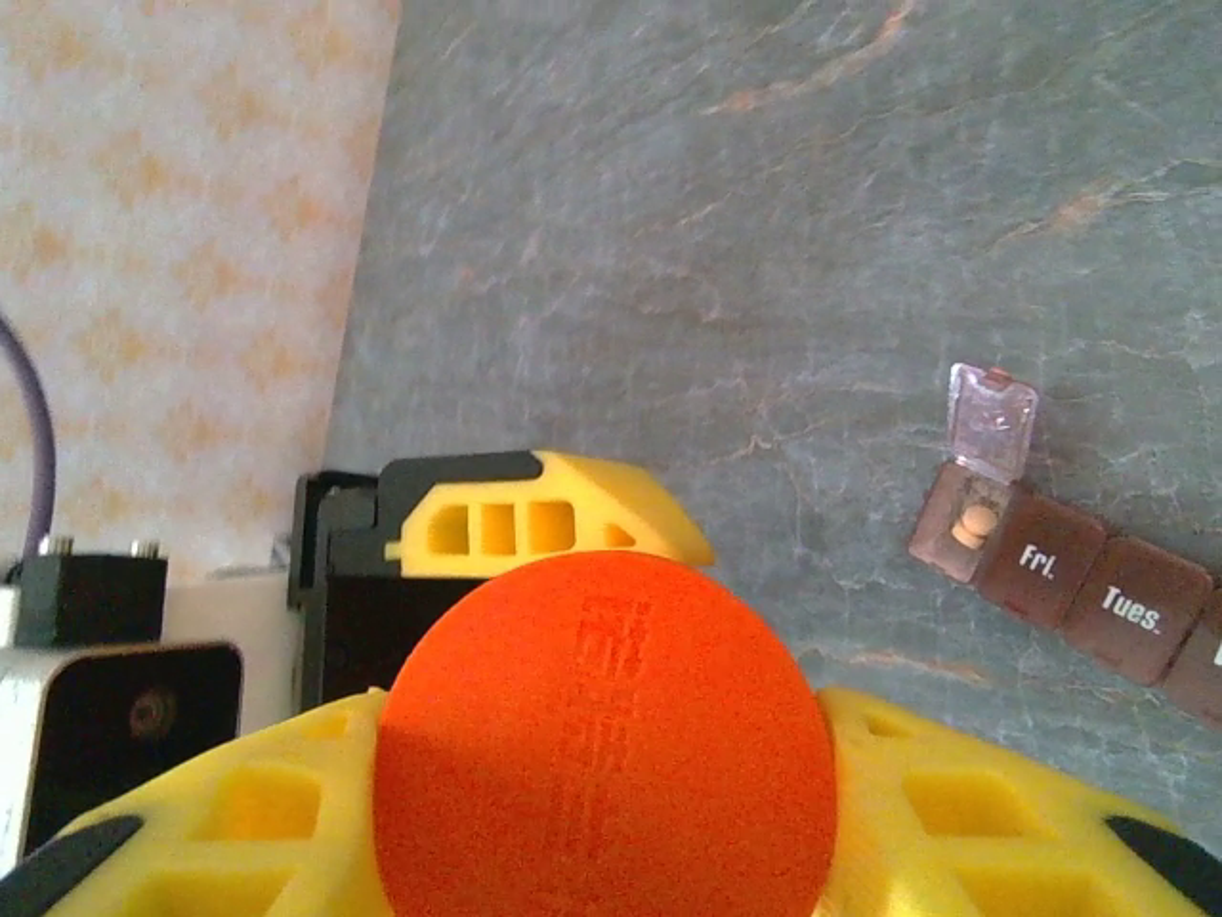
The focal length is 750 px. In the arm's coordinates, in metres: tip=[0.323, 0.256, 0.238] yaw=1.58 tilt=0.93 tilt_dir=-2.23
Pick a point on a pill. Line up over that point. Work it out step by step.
Pill: at (974, 522)
Going straight down, the gripper lands at: (621, 733)
Gap right in the picture ≈ -0.032 m, after correcting for the viewing angle (in raw pixels, the point is right of the landing spot)
Gap up in the picture ≈ 0.022 m
Picture right, in the arm's axes = (cos(yaw), sin(yaw)) = (cos(1.58), sin(1.58)) = (-0.009, 1.000)
Picture up, in the arm's axes = (-sin(yaw), cos(yaw)) = (-1.000, -0.009)
Move = gap right × picture right + gap up × picture up = -0.032 × (-0.009, 1.000) + 0.022 × (-1.000, -0.009) = (-0.022, -0.032) m
Goal = tip + move = (0.323, 0.256) + (-0.022, -0.032) = (0.301, 0.224) m
Distance to move = √((-0.022)² + (-0.032)²) = 0.039 m
Lined up before the move (within 0.02 m)? 0.039 ≥ 0.02, so no
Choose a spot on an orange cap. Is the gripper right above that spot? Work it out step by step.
Orange cap: at (606, 734)
Going straight down, the gripper lands at: (621, 733)
Gap right in the picture ≈ 0.014 m, after correcting for the viewing angle (in raw pixels, the point is left of the landing spot)
Gap up in the picture ≈ 0.006 m
Picture right, in the arm's axes = (cos(yaw), sin(yaw)) = (cos(1.58), sin(1.58)) = (-0.009, 1.000)
Picture up, in the arm's axes = (-sin(yaw), cos(yaw)) = (-1.000, -0.009)
Move = gap right × picture right + gap up × picture up = 0.014 × (-0.009, 1.000) + 0.006 × (-1.000, -0.009) = (-0.006, 0.014) m
Goal = tip + move = (0.323, 0.256) + (-0.006, 0.014) = (0.317, 0.270) m
Distance to move = √((-0.006)² + 0.014²) = 0.015 m
Lined up (within 0.02 m)? 0.015 < 0.02, so yes
